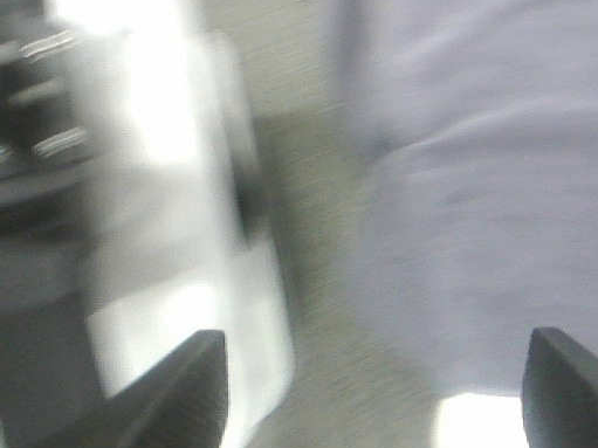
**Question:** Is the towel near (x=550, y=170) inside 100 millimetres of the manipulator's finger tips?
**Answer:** Nope

